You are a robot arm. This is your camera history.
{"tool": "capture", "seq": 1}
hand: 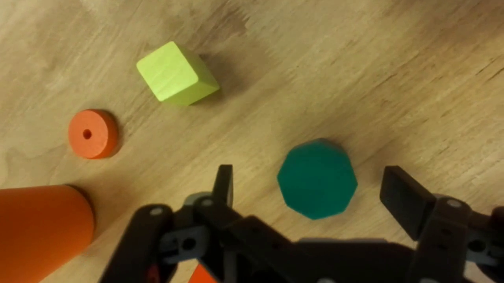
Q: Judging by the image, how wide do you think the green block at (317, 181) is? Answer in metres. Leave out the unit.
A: 0.037
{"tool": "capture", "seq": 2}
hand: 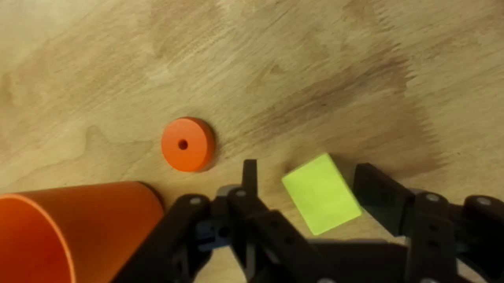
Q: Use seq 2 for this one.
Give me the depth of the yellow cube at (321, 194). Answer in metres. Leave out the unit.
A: 0.152
